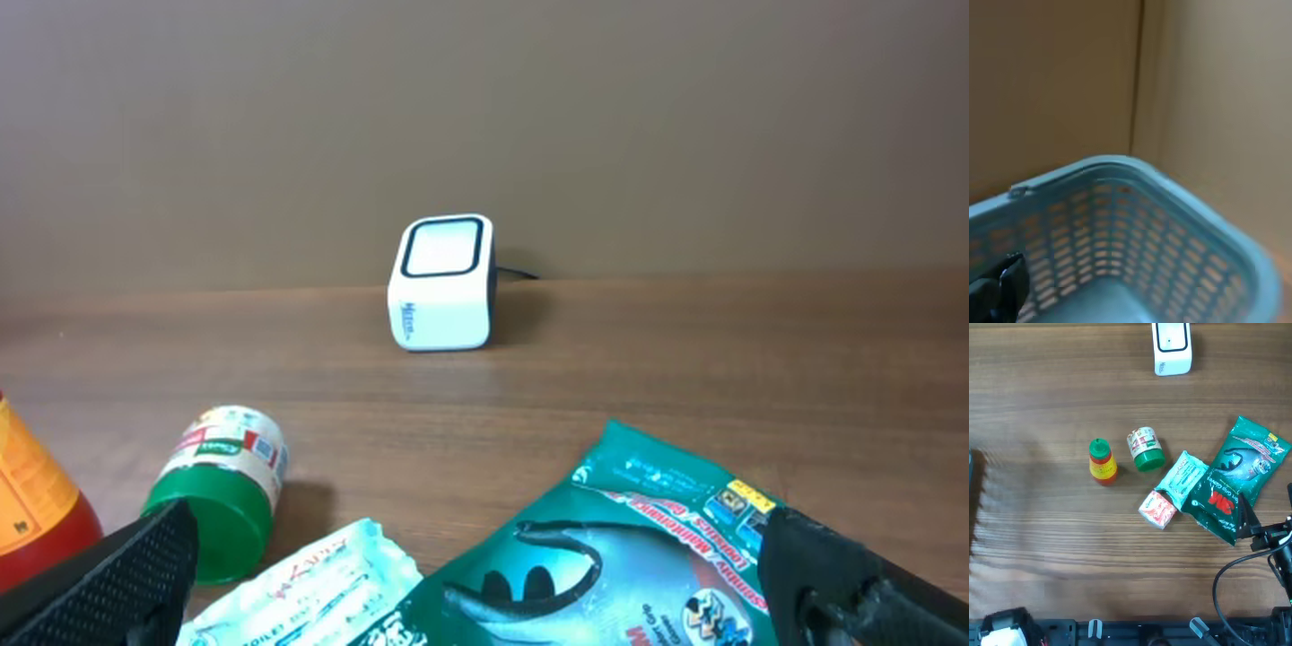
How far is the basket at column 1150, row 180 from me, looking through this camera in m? approximately 0.412 m
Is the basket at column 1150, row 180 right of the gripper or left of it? left
